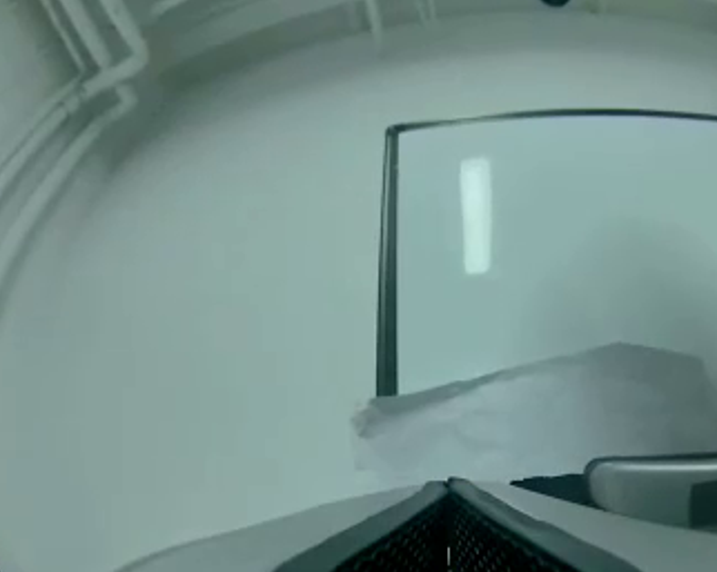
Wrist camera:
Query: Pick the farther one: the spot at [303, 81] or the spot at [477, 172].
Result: Seen from the camera, of the spot at [303, 81] and the spot at [477, 172] the further one is the spot at [303, 81].
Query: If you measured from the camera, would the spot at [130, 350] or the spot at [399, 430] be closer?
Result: For the spot at [130, 350] versus the spot at [399, 430], closer to the camera is the spot at [399, 430].
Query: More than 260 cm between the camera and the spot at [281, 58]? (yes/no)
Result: No
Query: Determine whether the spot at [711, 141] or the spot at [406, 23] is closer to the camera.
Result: Checking the spot at [711, 141] against the spot at [406, 23], the one with less depth is the spot at [711, 141].
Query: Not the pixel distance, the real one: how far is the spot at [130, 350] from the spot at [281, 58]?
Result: The distance separating the spot at [130, 350] and the spot at [281, 58] is roughly 175.1 cm.
